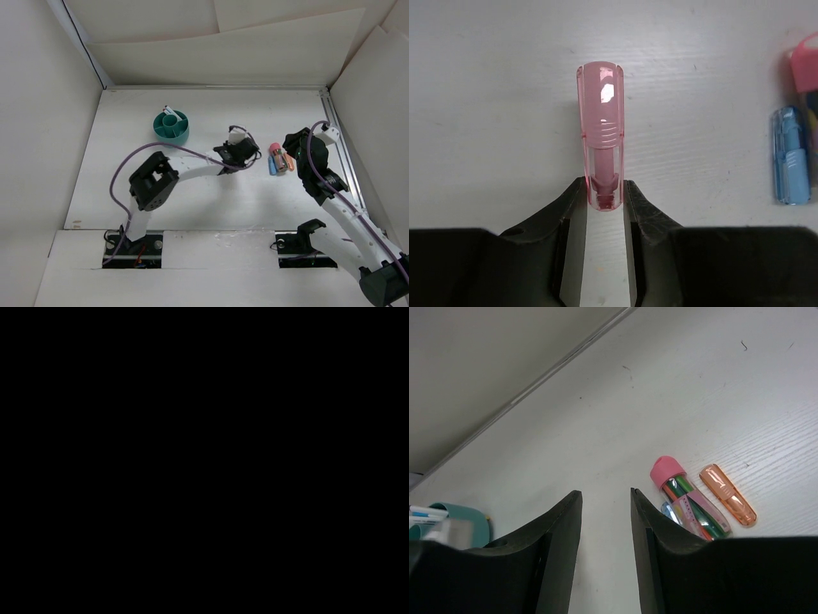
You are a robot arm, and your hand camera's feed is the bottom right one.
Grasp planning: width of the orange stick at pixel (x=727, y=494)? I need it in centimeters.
My estimate is 2 cm.
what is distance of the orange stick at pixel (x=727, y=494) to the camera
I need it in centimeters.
30 cm, roughly.
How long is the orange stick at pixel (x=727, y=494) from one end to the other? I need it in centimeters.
I make the orange stick at pixel (x=727, y=494) about 9 cm.
